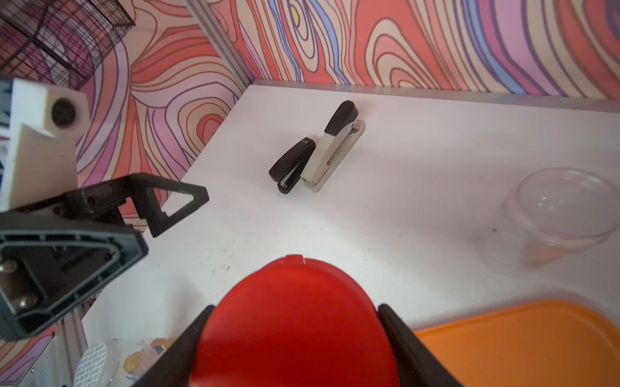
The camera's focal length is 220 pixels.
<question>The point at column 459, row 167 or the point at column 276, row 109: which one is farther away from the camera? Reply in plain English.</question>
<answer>Between the point at column 459, row 167 and the point at column 276, row 109, the more distant from the lens is the point at column 276, row 109.</answer>
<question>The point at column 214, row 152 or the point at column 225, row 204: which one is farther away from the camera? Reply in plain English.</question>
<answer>Between the point at column 214, row 152 and the point at column 225, row 204, the more distant from the lens is the point at column 214, row 152.</answer>
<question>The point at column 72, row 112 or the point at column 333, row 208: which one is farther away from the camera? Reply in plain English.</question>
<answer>Between the point at column 72, row 112 and the point at column 333, row 208, the more distant from the lens is the point at column 333, row 208.</answer>
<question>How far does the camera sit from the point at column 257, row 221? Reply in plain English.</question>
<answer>The point at column 257, row 221 is at a depth of 41.2 centimeters.</answer>
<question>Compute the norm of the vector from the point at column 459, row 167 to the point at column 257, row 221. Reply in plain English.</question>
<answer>The real-world distance between the point at column 459, row 167 and the point at column 257, row 221 is approximately 33.5 centimeters.</answer>
